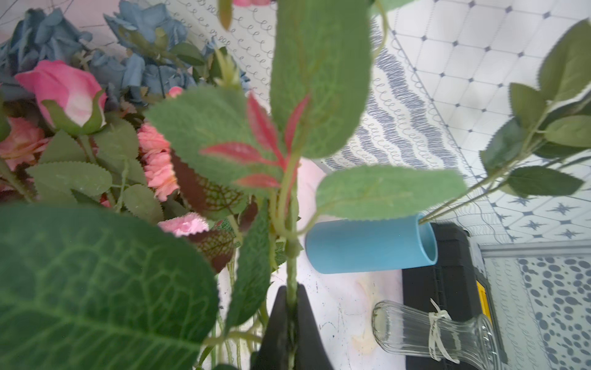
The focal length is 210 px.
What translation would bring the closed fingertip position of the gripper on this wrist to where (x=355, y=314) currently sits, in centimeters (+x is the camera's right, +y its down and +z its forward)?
(14.8, 24.0, 38.3)

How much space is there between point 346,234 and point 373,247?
5.3 centimetres

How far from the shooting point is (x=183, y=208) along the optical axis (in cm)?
24.0

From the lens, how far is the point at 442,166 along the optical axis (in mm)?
479

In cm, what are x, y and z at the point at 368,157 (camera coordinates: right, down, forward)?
(19.2, -5.2, 51.6)

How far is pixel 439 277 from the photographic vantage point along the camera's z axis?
58.3cm

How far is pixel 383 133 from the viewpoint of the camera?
1.474 feet

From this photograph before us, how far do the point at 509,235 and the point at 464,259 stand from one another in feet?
0.631

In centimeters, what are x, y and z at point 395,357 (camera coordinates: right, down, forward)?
(26.9, 42.8, 53.3)

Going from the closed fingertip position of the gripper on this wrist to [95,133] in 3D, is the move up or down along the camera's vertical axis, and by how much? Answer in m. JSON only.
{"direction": "up", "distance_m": 0.093}

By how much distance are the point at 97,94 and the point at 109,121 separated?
0.088 feet

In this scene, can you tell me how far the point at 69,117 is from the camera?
174 mm

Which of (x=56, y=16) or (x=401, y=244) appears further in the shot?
(x=401, y=244)

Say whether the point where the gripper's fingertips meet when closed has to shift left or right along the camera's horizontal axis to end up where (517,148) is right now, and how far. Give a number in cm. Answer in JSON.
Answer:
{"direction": "right", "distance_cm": 23.7}

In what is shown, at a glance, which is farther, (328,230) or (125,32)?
(328,230)

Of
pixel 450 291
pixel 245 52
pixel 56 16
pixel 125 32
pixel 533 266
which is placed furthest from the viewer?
pixel 533 266

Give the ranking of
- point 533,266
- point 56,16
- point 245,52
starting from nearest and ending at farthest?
point 56,16, point 245,52, point 533,266

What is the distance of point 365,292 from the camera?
524mm

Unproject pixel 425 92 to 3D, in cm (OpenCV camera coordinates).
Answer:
(23.7, -14.3, 36.3)

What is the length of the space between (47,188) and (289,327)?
0.210m

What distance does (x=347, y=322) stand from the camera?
45.4 centimetres

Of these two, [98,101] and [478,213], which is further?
[478,213]

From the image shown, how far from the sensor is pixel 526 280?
2.023 ft

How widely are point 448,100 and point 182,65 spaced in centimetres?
43.1

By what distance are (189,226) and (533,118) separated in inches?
14.10

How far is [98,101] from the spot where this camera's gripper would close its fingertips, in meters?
0.236

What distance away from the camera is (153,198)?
217mm
